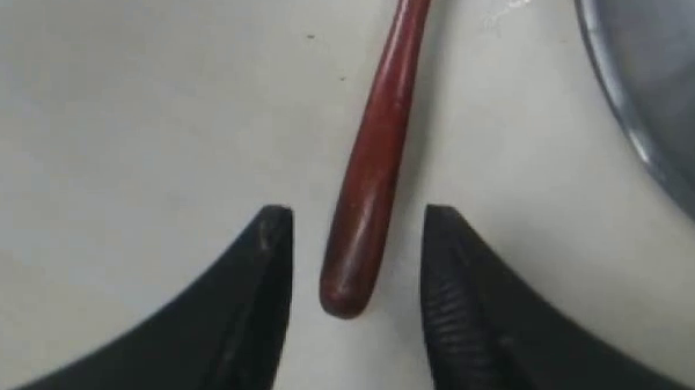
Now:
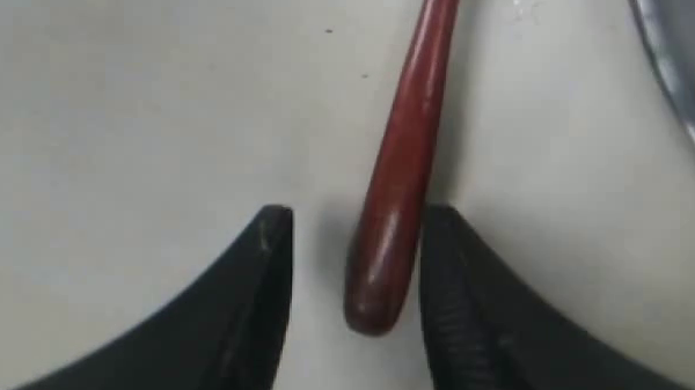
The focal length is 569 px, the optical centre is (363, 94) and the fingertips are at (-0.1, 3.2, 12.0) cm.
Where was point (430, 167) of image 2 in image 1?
[399, 163]
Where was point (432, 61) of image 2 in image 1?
[403, 66]
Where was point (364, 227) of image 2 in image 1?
[339, 218]
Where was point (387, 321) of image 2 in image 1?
[358, 303]
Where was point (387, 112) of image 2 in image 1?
[361, 112]
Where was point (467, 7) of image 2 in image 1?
[436, 20]
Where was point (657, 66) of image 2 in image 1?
[601, 77]
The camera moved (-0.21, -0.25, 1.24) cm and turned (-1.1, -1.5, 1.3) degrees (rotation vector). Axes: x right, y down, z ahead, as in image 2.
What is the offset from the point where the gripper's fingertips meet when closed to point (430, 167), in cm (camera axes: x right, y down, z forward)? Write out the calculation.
In image 1: (399, 163)
Lens distortion: small
With the camera's turn undone = (399, 163) rotated by (1.1, 1.5, -1.3) degrees = (415, 151)
Shift in y = 151 - 167 = -16 px
Pixels from centre = 151 - 94 = 57 px
Depth = (focal length * move down - pixels from centre * move ahead) / shift = (569 * (-0.25) - 57 * 1.24) / (-16) = (-142.25 - 70.68) / (-16) = -212.93 / (-16) = 13.3 cm
Right of the camera = (x - centre x) * depth / focal length = (430 - 363) * 13.3 / 569 = 1.6 cm
Down from the camera = (y - centre y) * depth / focal length = (167 - 94) * 13.3 / 569 = 1.7 cm
From the fingertips = (right, down, depth) - fingertips = (1.6, 1.7, 13.3) - (-0.1, 3.2, 12.0) = (1.7, -1.5, 1.3) cm
Would the fingertips close on that exact spot? no
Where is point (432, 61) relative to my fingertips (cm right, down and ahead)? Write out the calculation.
In image 1: (403, 66)
Lens distortion: small
With the camera's turn undone = (403, 66) rotated by (1.1, 1.5, -1.3) degrees = (417, 54)
Shift in x = 417 - 432 = -15 px
Pixels from centre = 417 - 363 = 54 px
Depth = (focal length * move right - pixels from centre * move ahead) / shift = (569 * (-0.21) - 54 * 1.24) / (-15) = (-119.49 - 66.96) / (-15) = -186.45 / (-15) = 12.4 cm
Right of the camera = (x - centre x) * depth / focal length = (432 - 363) * 12.4 / 569 = 1.5 cm
Down from the camera = (y - centre y) * depth / focal length = (61 - 94) * 12.4 / 569 = -0.7 cm
From the fingertips = (right, down, depth) - fingertips = (1.5, -0.7, 12.4) - (-0.1, 3.2, 12.0) = (1.6, -3.9, 0.4) cm
Would the fingertips close on that exact spot? no
